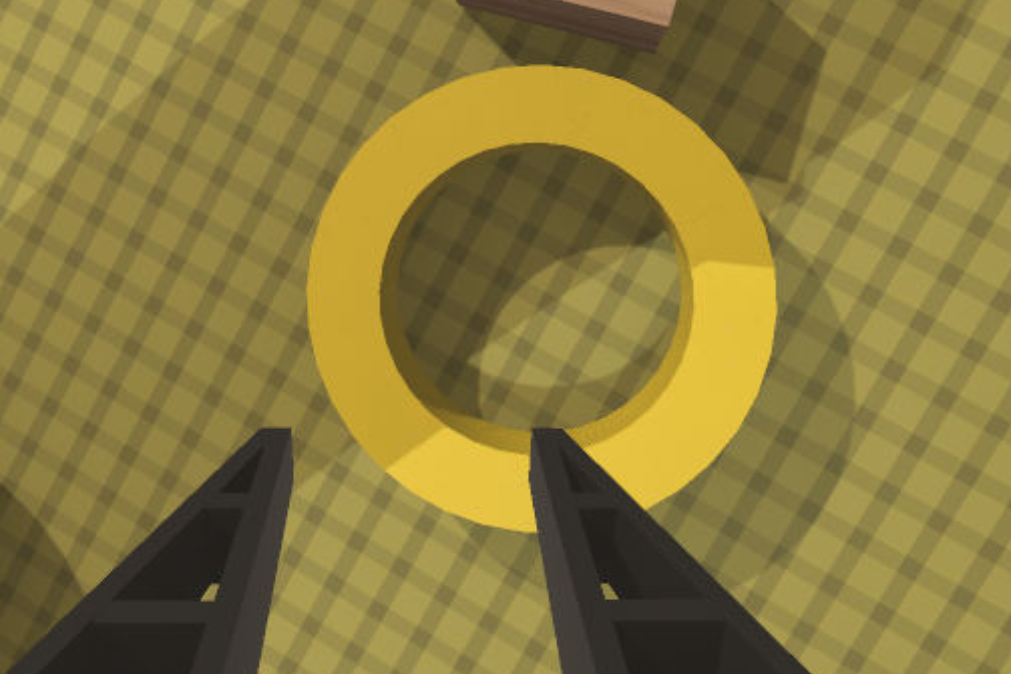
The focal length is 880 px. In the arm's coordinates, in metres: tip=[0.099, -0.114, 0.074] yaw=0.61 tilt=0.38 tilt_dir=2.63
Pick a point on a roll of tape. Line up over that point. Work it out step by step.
Roll of tape: pixel (708, 264)
Going straight down, the gripper lands at: (478, 353)
Gap right in the picture ≈ 0.056 m
Gap up in the picture ≈ 0.027 m
Picture right, in the arm's axes = (cos(yaw), sin(yaw)) = (cos(0.61), sin(0.61)) = (0.820, 0.573)
Picture up, in the arm's axes = (-sin(yaw), cos(yaw)) = (-0.573, 0.820)
Move = gap right * picture right + gap up * picture up = 0.056 * (0.820, 0.573) + 0.027 * (-0.573, 0.820) = (0.030, 0.054) m
Target = tip + move = (0.099, -0.114) + (0.030, 0.054) = (0.129, -0.060) m
Distance to move = sqrt(0.030^2 + 0.054^2) = 0.062 m
Lined up already (within 0.02 m)? 0.062 >= 0.02, so no
